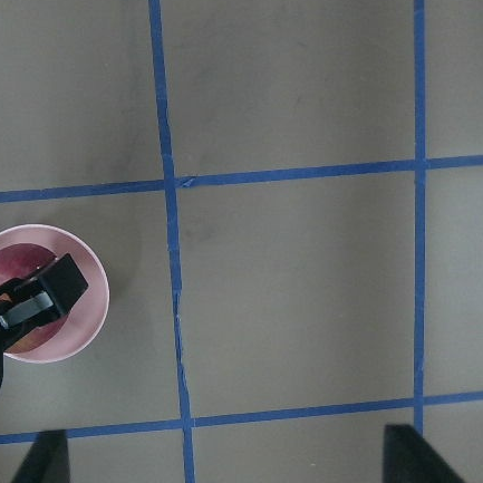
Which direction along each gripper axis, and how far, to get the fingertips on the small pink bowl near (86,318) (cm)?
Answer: 10.4 centimetres to the left; 3.5 centimetres down; 30.8 centimetres forward
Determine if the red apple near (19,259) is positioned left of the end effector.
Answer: Yes
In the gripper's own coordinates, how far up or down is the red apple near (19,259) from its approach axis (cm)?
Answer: 2.5 centimetres up
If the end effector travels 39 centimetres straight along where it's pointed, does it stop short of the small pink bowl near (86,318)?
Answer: No
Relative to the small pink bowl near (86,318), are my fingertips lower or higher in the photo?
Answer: Lower
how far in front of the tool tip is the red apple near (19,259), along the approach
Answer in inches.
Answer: 10.4 inches
